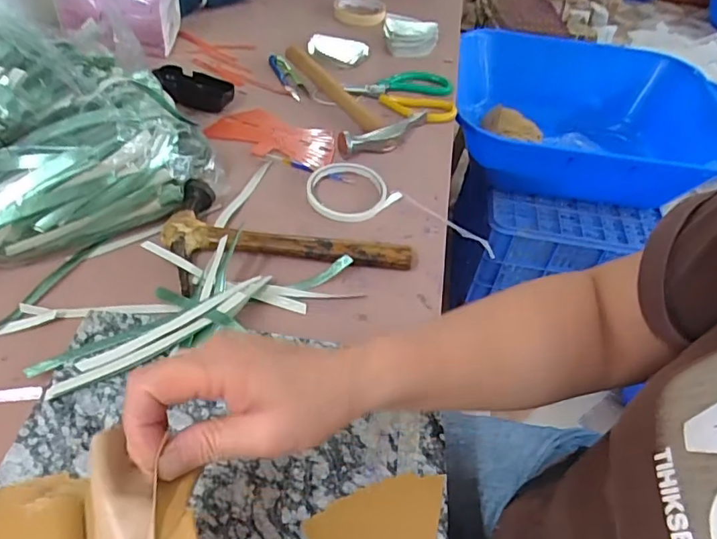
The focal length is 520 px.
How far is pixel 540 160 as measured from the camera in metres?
1.08

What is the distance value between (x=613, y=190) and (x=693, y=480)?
104.4cm

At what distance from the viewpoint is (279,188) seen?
1.963 feet

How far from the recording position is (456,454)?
19.55 inches

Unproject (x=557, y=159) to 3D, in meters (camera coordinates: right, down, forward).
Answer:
(0.389, -0.209, 1.070)

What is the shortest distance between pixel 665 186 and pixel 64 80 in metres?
1.12

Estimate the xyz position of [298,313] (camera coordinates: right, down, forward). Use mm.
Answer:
(-56, 42, 472)

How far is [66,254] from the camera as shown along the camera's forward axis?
0.49 m

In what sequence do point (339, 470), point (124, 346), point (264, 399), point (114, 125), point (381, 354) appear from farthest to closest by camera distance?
point (114, 125) → point (124, 346) → point (339, 470) → point (381, 354) → point (264, 399)

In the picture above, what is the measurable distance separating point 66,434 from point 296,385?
0.678 ft

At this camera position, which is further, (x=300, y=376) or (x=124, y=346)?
(x=124, y=346)

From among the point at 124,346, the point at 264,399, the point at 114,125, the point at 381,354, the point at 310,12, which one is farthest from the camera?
the point at 310,12

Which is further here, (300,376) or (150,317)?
(150,317)

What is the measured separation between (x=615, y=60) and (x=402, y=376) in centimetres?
142.6

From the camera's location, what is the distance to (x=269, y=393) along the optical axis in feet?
0.82

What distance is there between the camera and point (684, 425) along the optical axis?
0.23 metres

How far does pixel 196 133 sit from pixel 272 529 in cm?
40.2

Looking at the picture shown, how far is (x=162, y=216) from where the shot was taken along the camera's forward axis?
0.53 meters

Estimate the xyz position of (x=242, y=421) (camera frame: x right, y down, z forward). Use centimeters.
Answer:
(-5.8, 7.6, 25.1)

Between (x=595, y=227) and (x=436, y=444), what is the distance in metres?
0.92

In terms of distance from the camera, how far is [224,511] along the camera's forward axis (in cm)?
32.6

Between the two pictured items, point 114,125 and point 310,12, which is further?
point 310,12

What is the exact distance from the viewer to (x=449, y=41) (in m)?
0.89
